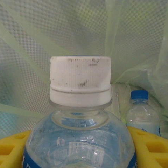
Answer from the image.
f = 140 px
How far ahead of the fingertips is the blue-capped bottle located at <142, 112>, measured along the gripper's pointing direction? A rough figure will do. Something like 136mm.
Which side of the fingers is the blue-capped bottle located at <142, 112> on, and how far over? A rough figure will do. My estimate is 122mm right.
